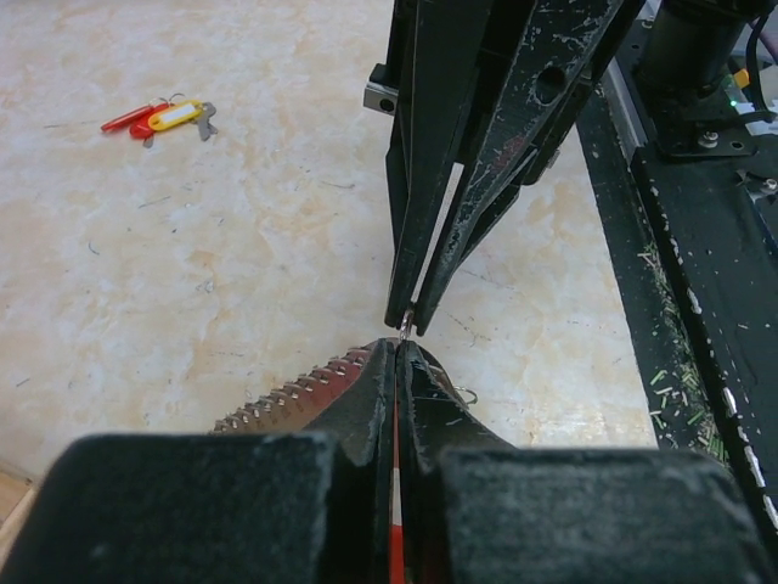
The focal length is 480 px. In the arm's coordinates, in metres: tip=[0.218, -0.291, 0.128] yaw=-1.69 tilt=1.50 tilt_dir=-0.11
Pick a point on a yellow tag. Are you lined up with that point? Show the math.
Yellow tag: pixel (163, 121)
Where the gripper would land if lowered straight down: (426, 462)
Offset right in the image ≈ -0.220 m
Offset up in the image ≈ 0.288 m
Image right, in the arm's axes = (cos(yaw), sin(yaw)) = (cos(-1.69), sin(-1.69)) = (-0.119, -0.993)
Image up, in the arm's axes = (-sin(yaw), cos(yaw)) = (0.993, -0.119)
Move = offset right * image right + offset up * image up = -0.220 * (-0.119, -0.993) + 0.288 * (0.993, -0.119) = (0.312, 0.184) m
New position = tip + move = (0.218, -0.291) + (0.312, 0.184) = (0.530, -0.107) m
Length of the move = sqrt(0.312^2 + 0.184^2) = 0.362 m
Lined up (within 0.02 m)? 0.362 >= 0.02, so no
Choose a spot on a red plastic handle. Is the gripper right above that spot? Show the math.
Red plastic handle: pixel (128, 118)
Where the gripper would land if lowered straight down: (426, 462)
Offset right in the image ≈ -0.254 m
Offset up in the image ≈ 0.293 m
Image right, in the arm's axes = (cos(yaw), sin(yaw)) = (cos(-1.69), sin(-1.69)) = (-0.119, -0.993)
Image up, in the arm's axes = (-sin(yaw), cos(yaw)) = (0.993, -0.119)
Move = offset right * image right + offset up * image up = -0.254 * (-0.119, -0.993) + 0.293 * (0.993, -0.119) = (0.321, 0.217) m
New position = tip + move = (0.218, -0.291) + (0.321, 0.217) = (0.539, -0.074) m
Length of the move = sqrt(0.321^2 + 0.217^2) = 0.387 m
Lined up (within 0.02 m)? 0.387 >= 0.02, so no
